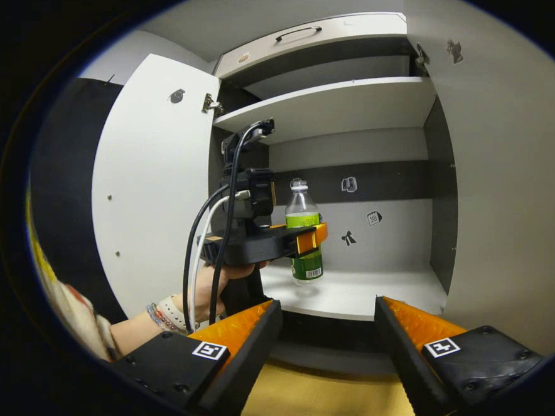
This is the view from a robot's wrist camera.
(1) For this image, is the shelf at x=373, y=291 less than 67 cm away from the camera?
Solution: yes
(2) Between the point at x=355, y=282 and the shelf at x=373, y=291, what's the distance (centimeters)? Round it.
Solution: 6
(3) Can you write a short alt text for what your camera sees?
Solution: A person's hand uses a hand-held gripper at an open white cabinet with a bottle inside.
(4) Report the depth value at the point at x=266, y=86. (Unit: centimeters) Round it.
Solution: 51
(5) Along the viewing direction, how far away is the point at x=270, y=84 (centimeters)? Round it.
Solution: 49
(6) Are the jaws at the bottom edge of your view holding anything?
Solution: No, they're open and empty.
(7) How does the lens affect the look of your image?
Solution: Wide fisheye distortion with dark, rounded edges.
